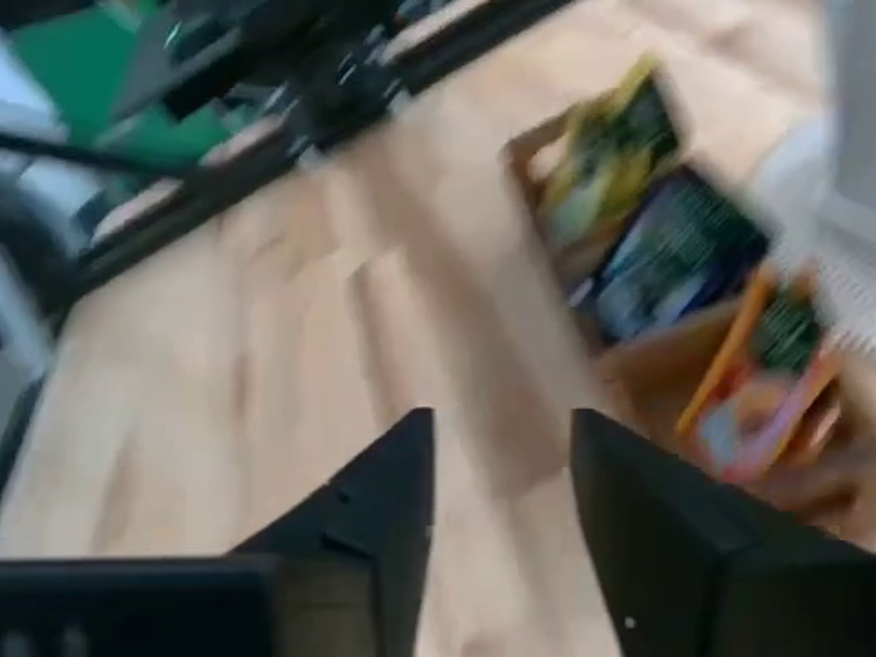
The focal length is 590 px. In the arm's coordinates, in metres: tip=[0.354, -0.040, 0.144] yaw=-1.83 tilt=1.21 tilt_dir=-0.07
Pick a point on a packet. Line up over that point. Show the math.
Packet: pixel (621, 130)
Going straight down, the gripper lands: below the image
Error right in the image: about 0.043 m
Error up in the image: about 0.215 m
Image right, in the arm's axes = (cos(yaw), sin(yaw)) = (cos(-1.83), sin(-1.83)) = (-0.256, -0.967)
Image up, in the arm's axes = (-sin(yaw), cos(yaw)) = (0.967, -0.256)
Move = error right * image right + error up * image up = 0.043 * (-0.256, -0.967) + 0.215 * (0.967, -0.256) = (0.197, -0.097) m
Goal = tip + move = (0.354, -0.040) + (0.197, -0.097) = (0.551, -0.137) m
Distance to move = sqrt(0.197^2 + (-0.097)^2) = 0.220 m
Already lined up (within 0.02 m)? 0.220 >= 0.02, so no
